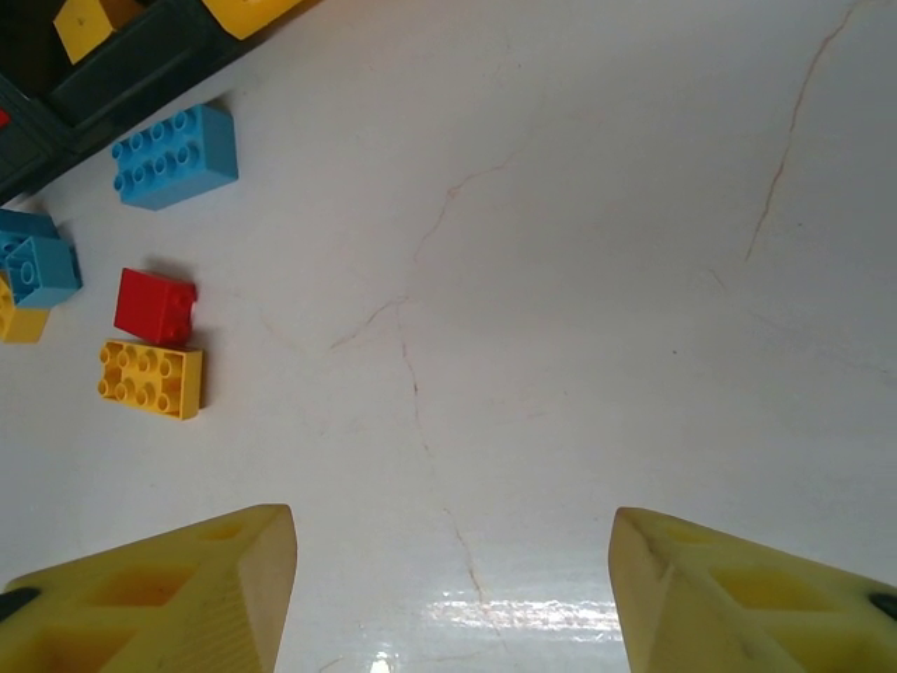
what's the side-to-side gap from the fingers to the yellow-orange lego located at (20, 323)
Round it.
Answer:
0.26 m to the left
What would it take, sideways and vertically, for the arm to point at the blue brick located at (182, 157)? Round it.
Answer:
0.12 m to the left, 0.03 m up
Does the TCP fall short of the yellow lego located at (154, 379) after 0.3 m along its heading?
Answer:
Nope
how far ahead along the gripper direction is the yellow-orange lego located at (20, 323)
Round it.
Answer:
Approximately 0.22 m
Is 0.11 m more than the distance from the fingertips to the red lego located at (154, 309)?
Answer:
Nope
